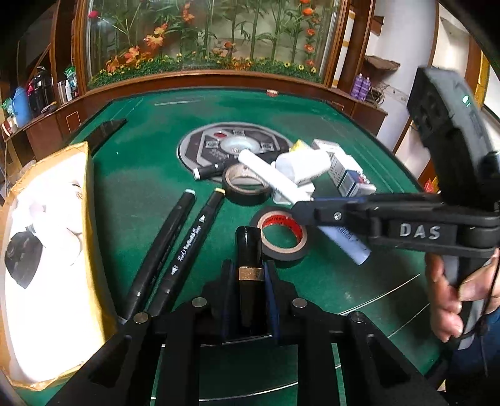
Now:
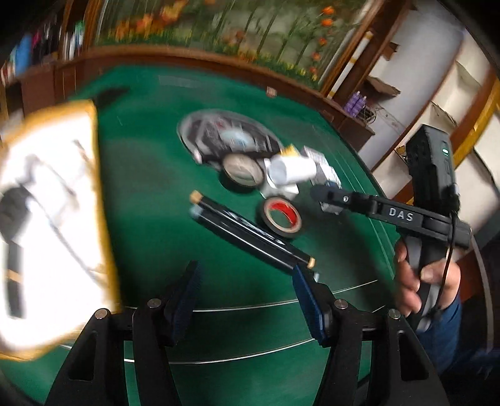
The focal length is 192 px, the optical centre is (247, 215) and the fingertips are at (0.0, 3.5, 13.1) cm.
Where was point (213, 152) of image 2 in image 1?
[215, 165]
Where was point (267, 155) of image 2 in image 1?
[274, 156]
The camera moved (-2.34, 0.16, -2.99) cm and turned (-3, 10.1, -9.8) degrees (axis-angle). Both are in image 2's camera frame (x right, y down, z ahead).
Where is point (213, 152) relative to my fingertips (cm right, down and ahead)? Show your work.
Same point in image 1: (215, 165)
Lens distortion: small
Without the rotation = (215, 165) rotated by (3, -10.1, 9.8) degrees = (189, 144)
Parallax in x = 189 − 213 = -24 px
Pixels from centre = 189 − 247 = -58 px
Depth = (focal length × move right − pixels from centre × move ahead) ÷ parallax = (192 × (-2.34) − (-58) × (-2.99)) ÷ (-24) = (-449.28 − 173.42) ÷ (-24) = -622.7 ÷ (-24) = 25.9 cm
Right of the camera ≈ -4.7 cm
Down from the camera ≈ -8.9 cm
From the fingertips = (right, down, depth) − fingertips = (-4.7, -8.9, 25.9) − (0.0, 3.5, 13.1) = (-4.7, -12.4, 12.8) cm
Would the fingertips close on that exact spot? no
